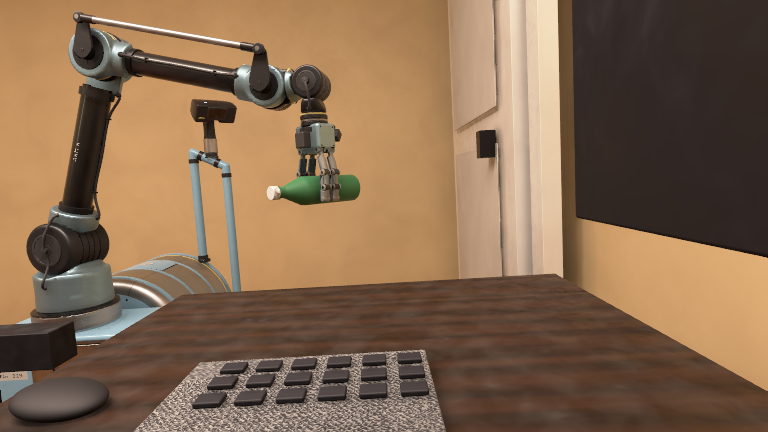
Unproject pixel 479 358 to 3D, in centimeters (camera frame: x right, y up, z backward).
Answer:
(10.9, -16.3, -50.8)

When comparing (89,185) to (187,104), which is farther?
(187,104)

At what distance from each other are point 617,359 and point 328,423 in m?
0.323

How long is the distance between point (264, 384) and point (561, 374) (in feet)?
0.987

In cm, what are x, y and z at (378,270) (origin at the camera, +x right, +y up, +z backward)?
(-3.5, -34.5, -281.9)

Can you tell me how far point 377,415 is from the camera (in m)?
0.376

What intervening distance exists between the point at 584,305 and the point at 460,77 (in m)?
1.738

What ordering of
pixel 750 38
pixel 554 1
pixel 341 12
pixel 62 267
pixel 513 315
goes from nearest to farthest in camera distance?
1. pixel 750 38
2. pixel 513 315
3. pixel 62 267
4. pixel 554 1
5. pixel 341 12

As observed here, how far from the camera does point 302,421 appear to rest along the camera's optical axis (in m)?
0.373

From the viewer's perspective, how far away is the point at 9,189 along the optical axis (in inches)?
108.38

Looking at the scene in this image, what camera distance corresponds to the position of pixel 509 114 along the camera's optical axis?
1476 mm

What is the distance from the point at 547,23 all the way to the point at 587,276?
76.4 cm

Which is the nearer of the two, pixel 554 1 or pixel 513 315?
pixel 513 315

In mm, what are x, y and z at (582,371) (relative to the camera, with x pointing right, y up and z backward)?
(206, -161, -461)

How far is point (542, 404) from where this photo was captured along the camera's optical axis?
0.402 meters

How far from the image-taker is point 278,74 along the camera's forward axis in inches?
39.34

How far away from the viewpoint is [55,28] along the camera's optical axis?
2.671 m

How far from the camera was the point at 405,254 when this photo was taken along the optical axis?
2.811 m

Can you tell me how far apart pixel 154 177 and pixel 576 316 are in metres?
2.743

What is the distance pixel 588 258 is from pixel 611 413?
1066 millimetres

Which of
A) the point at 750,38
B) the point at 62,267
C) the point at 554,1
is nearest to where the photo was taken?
the point at 750,38

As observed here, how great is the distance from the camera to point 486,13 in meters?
1.642
